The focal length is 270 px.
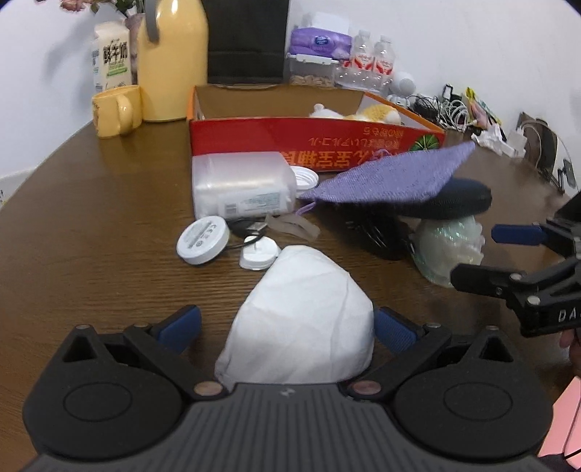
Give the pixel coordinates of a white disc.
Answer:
(203, 243)

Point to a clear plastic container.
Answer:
(239, 184)

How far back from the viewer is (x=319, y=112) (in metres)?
0.351

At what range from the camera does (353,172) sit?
0.823 feet

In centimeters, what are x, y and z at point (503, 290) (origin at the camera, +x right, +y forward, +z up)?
(12.5, 12.1, -3.1)

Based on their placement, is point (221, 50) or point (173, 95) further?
point (221, 50)

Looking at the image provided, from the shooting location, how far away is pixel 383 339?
12.2 cm

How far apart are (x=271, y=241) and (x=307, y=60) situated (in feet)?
1.633

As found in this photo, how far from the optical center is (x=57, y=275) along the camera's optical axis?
0.157 meters

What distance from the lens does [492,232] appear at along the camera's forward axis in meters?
0.211

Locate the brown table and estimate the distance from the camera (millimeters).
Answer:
(90, 224), 206 millimeters

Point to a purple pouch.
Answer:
(392, 178)

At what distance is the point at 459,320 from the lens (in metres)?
0.166

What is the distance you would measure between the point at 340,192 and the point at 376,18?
69.7 centimetres

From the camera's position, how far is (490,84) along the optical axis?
27.09 inches

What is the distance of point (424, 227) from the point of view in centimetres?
18.4

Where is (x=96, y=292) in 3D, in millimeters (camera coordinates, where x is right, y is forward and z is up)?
(-138, 154, -40)

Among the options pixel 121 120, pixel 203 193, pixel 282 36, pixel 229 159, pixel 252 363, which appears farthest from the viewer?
pixel 282 36

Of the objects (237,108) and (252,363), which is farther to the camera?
(237,108)

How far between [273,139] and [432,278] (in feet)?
0.626

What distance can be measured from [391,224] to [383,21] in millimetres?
717
